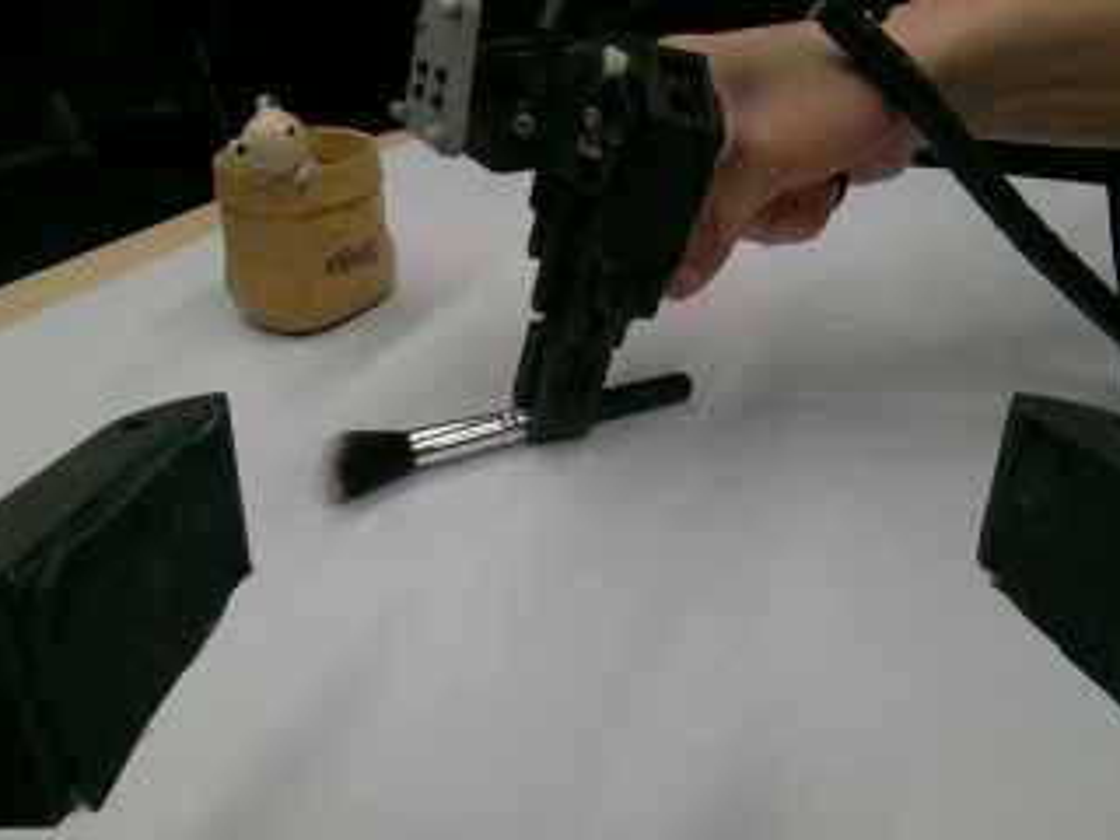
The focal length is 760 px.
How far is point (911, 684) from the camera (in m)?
0.207
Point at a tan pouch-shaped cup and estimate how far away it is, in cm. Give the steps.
Location: (309, 250)
Edges: (226, 242), (381, 218)
Apparent span = √((381 - 226)² + (242 - 218)²) = 157 px
Real span ≈ 7.2 cm
Depth = focal length × real span / apparent span = 760 × 7.2 / 157 = 34.9 cm
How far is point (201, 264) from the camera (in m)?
0.439
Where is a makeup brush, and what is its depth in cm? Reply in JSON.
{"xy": [372, 460], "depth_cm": 27.4}
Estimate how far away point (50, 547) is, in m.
0.065
